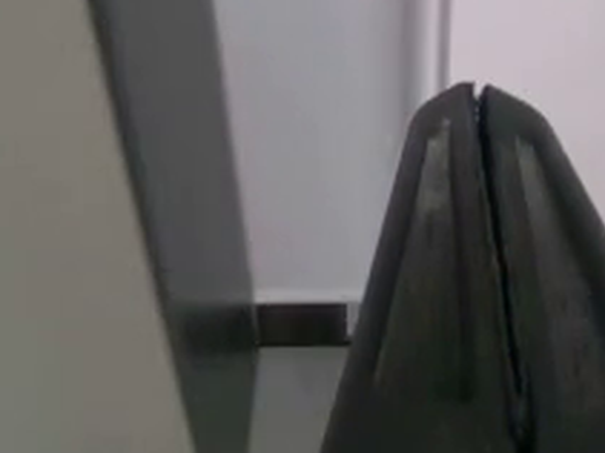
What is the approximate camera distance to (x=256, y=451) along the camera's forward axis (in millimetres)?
899

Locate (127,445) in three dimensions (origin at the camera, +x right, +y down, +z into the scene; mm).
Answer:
(-126, 159, 711)

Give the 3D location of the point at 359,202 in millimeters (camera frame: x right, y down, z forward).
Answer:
(54, -23, 861)

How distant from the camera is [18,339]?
63.2 centimetres

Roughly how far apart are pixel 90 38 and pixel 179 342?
9.48 inches

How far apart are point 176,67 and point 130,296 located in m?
0.148

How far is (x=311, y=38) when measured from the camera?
0.744 m

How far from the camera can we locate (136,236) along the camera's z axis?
565mm

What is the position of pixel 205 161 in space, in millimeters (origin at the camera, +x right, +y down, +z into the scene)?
(-72, -49, 708)

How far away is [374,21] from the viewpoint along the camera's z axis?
0.730 metres

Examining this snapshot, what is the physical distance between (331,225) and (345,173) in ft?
0.213

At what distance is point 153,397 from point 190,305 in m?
0.068

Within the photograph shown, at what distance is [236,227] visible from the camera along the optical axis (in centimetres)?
85.6

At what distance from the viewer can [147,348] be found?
63.4 cm

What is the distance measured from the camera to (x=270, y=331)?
974mm

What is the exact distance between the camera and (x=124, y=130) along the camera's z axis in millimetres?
514

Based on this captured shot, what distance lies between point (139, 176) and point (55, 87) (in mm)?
72
